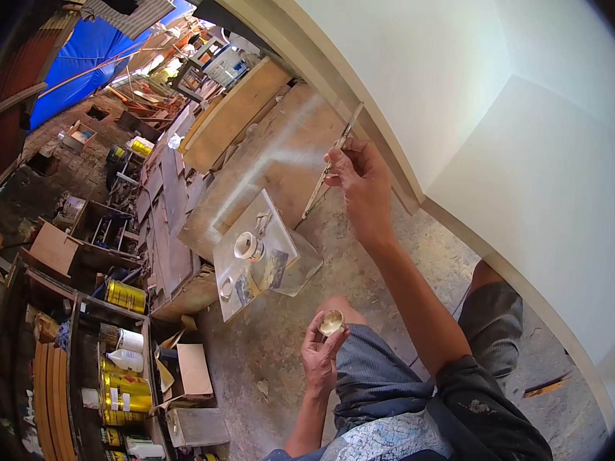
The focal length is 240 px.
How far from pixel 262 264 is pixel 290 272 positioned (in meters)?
0.198

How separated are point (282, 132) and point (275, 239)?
60.4cm

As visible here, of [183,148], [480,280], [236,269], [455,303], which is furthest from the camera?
[183,148]

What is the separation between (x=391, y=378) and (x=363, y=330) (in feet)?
0.499

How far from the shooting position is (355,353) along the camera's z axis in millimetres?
500

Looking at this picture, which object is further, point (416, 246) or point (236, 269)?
point (236, 269)

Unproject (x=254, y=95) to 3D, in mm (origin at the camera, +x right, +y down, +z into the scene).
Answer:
(-279, -714, 1076)

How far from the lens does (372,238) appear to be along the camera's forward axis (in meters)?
0.267

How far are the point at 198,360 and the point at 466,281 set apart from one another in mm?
1513

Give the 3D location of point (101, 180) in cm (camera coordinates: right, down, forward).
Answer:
(-340.9, -84.4, 272.3)

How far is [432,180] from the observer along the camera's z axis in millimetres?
432

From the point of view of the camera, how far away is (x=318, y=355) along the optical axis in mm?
388

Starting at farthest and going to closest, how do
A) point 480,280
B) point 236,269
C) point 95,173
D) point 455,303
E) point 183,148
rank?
point 95,173
point 183,148
point 236,269
point 455,303
point 480,280

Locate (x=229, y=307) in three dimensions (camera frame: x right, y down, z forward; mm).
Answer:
(-294, 291, 825)

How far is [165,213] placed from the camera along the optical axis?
1.782 meters

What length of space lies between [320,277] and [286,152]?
2.070 ft

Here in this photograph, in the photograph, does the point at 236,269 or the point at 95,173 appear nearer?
the point at 236,269

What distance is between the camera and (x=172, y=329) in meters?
1.577

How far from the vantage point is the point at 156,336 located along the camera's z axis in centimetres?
158.7

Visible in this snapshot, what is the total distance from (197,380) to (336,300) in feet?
3.846

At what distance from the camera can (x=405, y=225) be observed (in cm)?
87.6

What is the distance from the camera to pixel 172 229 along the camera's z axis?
1628 mm

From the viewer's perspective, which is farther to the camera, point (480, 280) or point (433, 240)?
point (433, 240)
